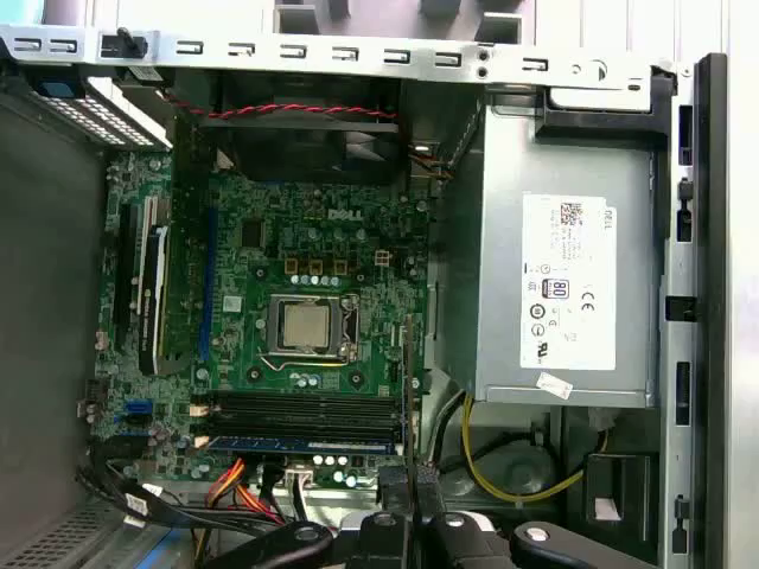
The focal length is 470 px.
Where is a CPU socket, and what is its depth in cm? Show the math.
Pixel: (312, 326)
Edges: (267, 328), (357, 328)
Apparent span = 357 − 267 = 90 px
Physical span ≈ 6.6 cm
Depth = focal length × physical span ÷ apparent span = 470 × 6.6 ÷ 90 = 34.5 cm
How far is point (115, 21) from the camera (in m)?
0.372
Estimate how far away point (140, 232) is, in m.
0.349
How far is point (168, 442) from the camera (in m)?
0.342
